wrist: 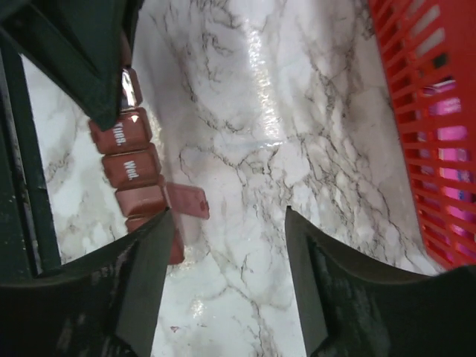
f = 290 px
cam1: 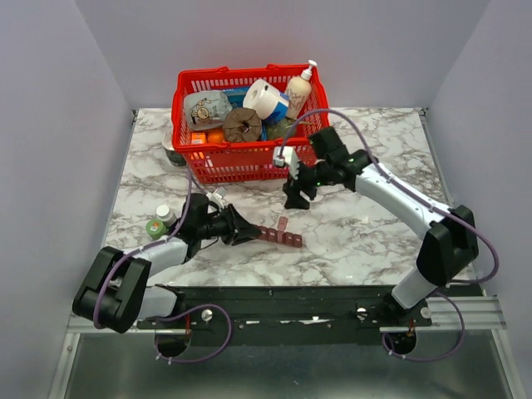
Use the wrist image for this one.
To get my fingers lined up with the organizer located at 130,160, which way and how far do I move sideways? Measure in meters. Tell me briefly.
0.075 m left.
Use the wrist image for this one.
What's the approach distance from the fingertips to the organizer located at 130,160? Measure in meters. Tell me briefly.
About 0.070 m.
